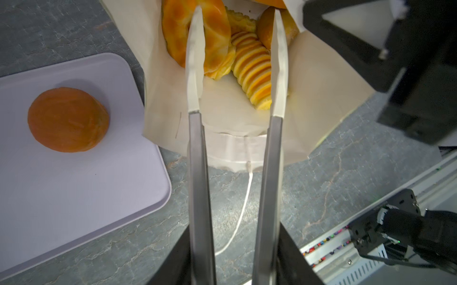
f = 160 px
**Seen from the wrist camera, is moving the lavender tray at (74, 192) toward the ridged long loaf a move to the right or to the left?**
right

**If the robot picked up the lavender tray at (74, 192), would it need to carry it left or right to reach the round bun?**
right

**Should the gripper move down or up in the image if it needs to back off from the round bun?**
down

